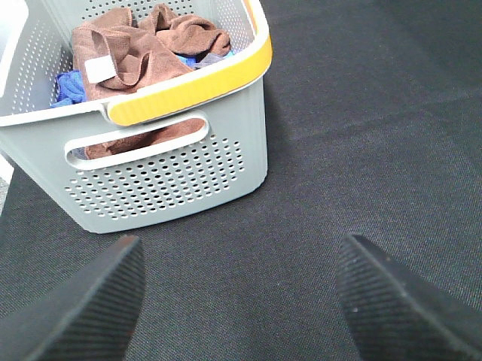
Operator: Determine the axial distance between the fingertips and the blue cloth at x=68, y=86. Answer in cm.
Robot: About 38.7 centimetres, forward only.
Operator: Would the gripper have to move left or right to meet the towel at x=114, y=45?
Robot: Left!
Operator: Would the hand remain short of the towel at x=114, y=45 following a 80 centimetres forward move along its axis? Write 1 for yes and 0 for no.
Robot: 0
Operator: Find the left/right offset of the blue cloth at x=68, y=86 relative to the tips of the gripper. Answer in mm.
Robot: 214 millimetres to the left, approximately.
